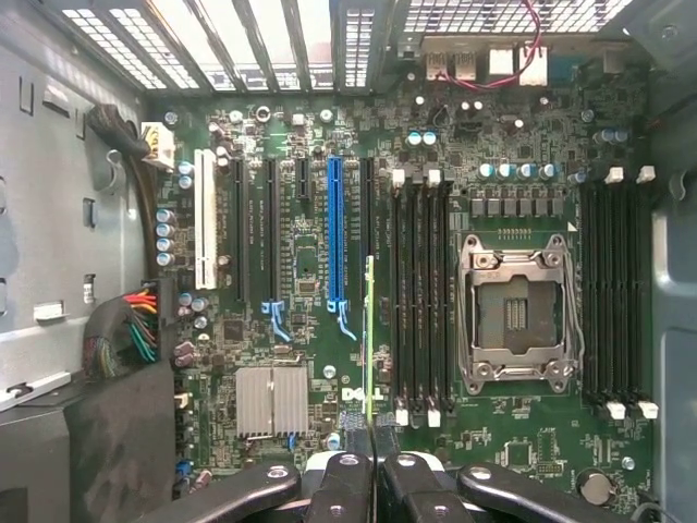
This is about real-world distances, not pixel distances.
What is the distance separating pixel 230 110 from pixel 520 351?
0.24 metres

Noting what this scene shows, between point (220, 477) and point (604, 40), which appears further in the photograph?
point (220, 477)

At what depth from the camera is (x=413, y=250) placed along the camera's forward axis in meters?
0.27

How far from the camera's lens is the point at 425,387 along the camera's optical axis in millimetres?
273

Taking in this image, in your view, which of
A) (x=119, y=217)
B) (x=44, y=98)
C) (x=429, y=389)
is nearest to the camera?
(x=44, y=98)

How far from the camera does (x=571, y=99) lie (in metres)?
0.28

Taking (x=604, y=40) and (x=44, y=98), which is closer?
(x=44, y=98)

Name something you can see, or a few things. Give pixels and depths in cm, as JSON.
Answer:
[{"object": "board", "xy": [545, 437], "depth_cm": 27.8}]

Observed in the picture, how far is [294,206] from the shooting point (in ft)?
0.91

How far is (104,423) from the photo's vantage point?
0.18m

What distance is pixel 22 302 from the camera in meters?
0.17

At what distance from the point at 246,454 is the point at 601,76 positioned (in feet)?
1.07

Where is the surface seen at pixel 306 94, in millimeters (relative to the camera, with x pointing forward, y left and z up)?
(276, 26, 111)

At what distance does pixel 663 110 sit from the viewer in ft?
0.87

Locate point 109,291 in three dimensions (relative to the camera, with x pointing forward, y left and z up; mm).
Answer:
(232, 130, -14)

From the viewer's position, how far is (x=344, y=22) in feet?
0.63

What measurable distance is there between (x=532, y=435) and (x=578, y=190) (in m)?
0.16

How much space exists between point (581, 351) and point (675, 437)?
7.6cm
